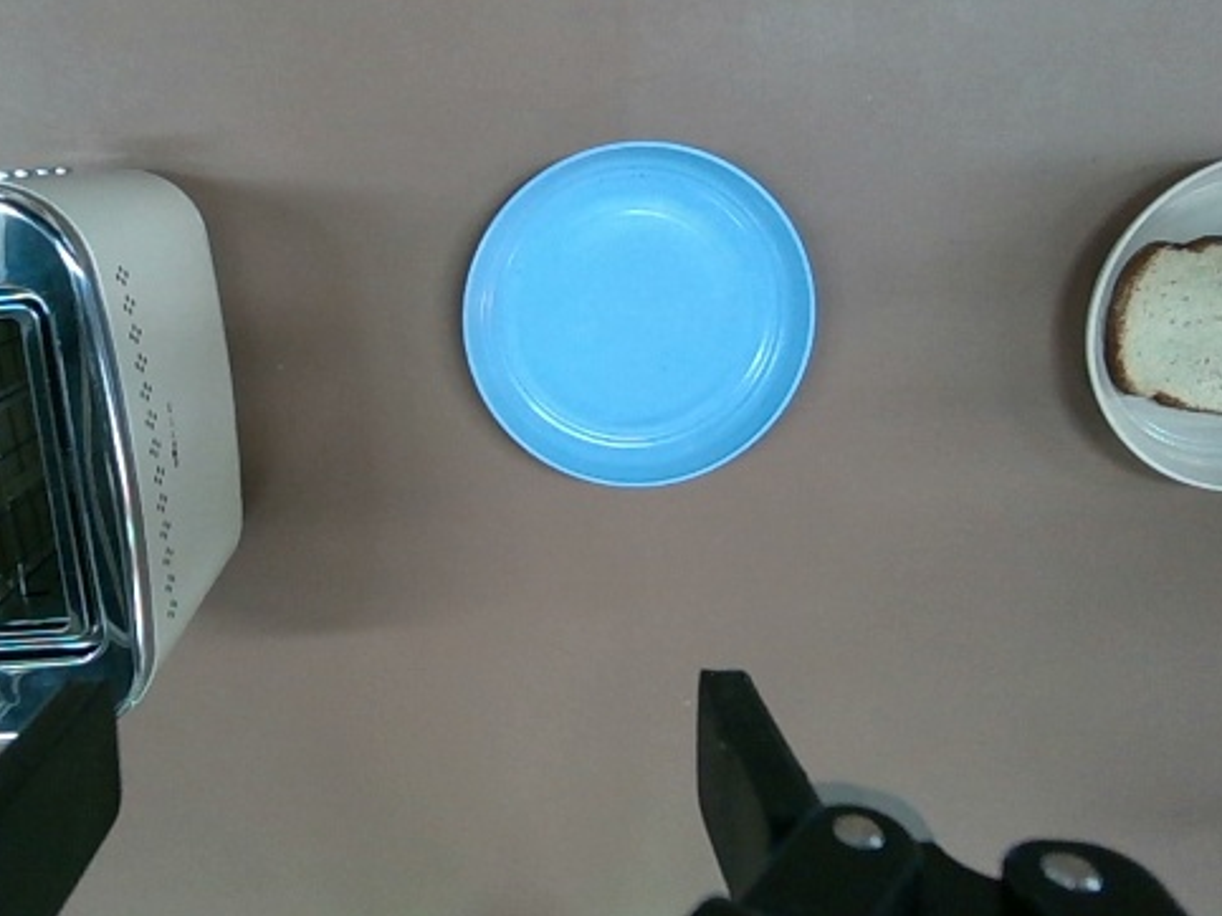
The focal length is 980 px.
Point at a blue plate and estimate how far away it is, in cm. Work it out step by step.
Pixel: (638, 304)
Opposite edges: (464, 313), (813, 313)
Size in pixels = 813 − 464 = 349 px
Real size ≈ 19.9 cm
Depth = focal length × real size ÷ size in pixels = 980 × 19.9 ÷ 349 = 55.9 cm
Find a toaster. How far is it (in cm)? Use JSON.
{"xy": [44, 299], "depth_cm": 39.5}
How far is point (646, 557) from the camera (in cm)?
60.6
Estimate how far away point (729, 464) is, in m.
0.593
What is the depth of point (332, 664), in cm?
62.3
